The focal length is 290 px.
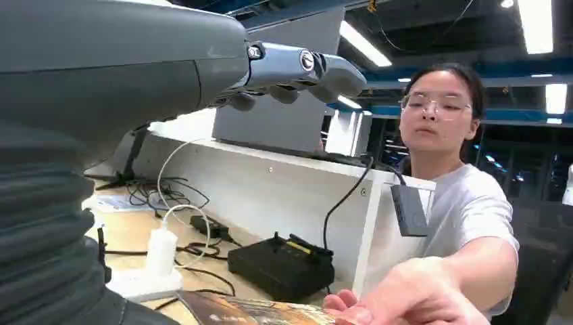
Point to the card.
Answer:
(253,311)

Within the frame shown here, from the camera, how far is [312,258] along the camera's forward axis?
63.2cm
